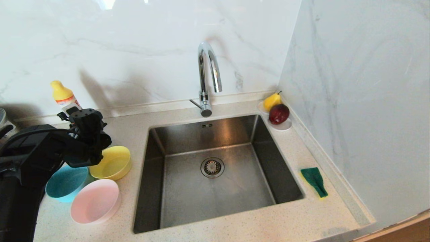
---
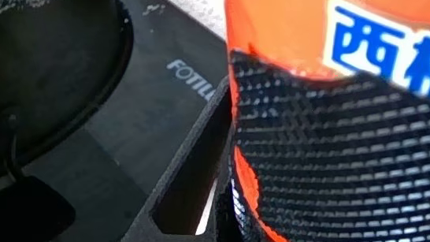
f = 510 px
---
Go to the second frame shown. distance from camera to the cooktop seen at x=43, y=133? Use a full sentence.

The cooktop seen at x=43, y=133 has a depth from the camera of 196 mm.

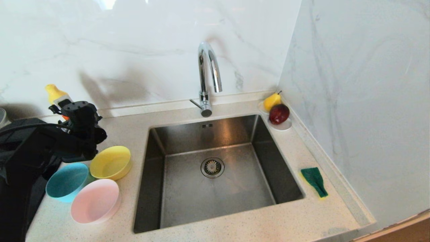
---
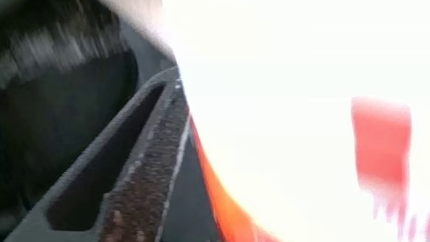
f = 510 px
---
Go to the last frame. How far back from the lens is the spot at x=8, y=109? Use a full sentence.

The picture puts the spot at x=8, y=109 at a depth of 260 mm.

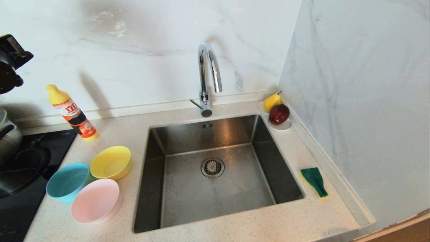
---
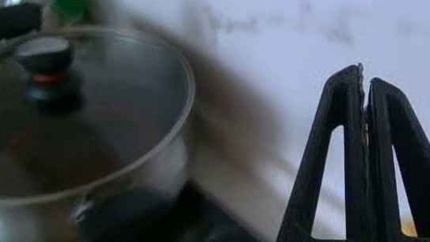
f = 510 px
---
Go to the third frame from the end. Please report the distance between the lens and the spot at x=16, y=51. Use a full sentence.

The spot at x=16, y=51 has a depth from the camera of 284 mm.

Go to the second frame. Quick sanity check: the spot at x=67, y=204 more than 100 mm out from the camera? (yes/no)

Yes

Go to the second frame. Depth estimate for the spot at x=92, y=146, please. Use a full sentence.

The spot at x=92, y=146 lies at roughly 188 mm from the camera.

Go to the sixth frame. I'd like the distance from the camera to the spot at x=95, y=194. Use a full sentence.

Along the camera's viewing axis, the spot at x=95, y=194 is 450 mm out.

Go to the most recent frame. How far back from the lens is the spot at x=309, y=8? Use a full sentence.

Relative to the camera, the spot at x=309, y=8 sits at a depth of 425 mm.

